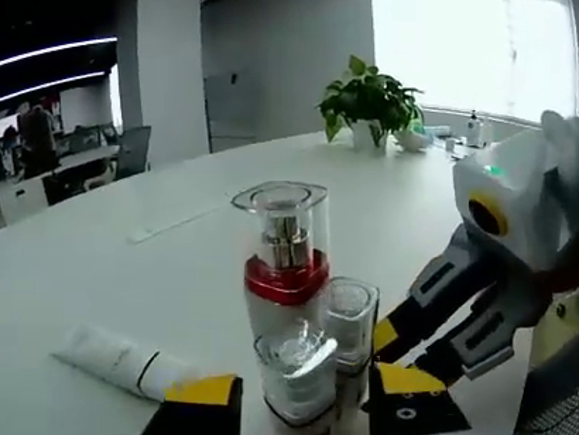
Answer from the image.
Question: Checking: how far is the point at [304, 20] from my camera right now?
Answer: about 267.2 cm

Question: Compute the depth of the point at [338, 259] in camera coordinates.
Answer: about 39.6 cm

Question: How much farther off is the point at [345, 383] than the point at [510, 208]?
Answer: about 2.4 cm

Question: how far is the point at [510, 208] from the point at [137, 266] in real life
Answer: about 44.9 cm

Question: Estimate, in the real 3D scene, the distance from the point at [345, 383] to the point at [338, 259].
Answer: about 26.4 cm

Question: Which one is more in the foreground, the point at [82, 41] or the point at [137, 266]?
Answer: the point at [137, 266]

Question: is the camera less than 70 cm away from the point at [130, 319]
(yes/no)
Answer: yes

